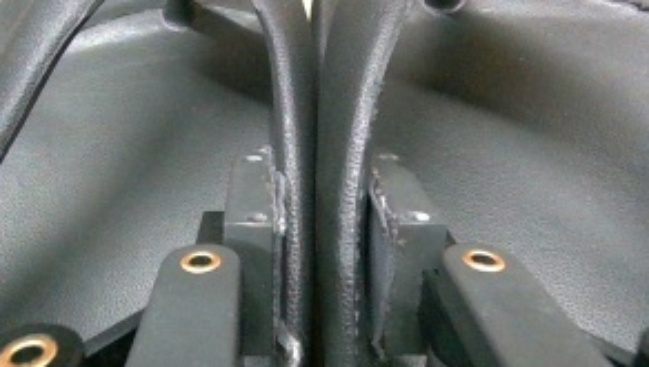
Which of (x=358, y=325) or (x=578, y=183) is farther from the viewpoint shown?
(x=578, y=183)

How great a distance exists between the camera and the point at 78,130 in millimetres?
152

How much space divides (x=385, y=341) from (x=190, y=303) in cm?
3.6

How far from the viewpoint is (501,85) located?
0.479 feet

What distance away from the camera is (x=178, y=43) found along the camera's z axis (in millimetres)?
165

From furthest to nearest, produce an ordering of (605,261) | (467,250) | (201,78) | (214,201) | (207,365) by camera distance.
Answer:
(201,78) > (214,201) > (605,261) > (467,250) > (207,365)

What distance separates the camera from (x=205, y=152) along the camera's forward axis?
14.4 centimetres

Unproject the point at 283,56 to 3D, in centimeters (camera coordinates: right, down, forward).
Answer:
(-0.9, -2.6, 9.8)

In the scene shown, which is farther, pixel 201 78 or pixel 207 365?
pixel 201 78

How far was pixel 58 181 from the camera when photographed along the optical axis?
141 mm

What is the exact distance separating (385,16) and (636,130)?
8.6 centimetres

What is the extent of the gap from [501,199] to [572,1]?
0.297 feet

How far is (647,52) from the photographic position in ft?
0.504

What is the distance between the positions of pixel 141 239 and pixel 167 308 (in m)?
0.071

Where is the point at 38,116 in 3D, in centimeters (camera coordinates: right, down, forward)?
(-9.6, -2.2, 15.3)

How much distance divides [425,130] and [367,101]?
5.0 cm

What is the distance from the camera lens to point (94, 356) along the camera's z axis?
0.062 m

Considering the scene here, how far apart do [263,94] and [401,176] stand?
0.080 m

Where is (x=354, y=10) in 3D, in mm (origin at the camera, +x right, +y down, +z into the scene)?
(6, -34, 95)

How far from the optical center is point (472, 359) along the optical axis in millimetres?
63

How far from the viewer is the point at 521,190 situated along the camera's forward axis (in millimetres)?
122

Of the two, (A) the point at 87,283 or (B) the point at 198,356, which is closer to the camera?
(B) the point at 198,356

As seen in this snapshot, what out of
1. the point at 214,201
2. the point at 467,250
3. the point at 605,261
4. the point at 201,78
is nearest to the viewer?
the point at 467,250
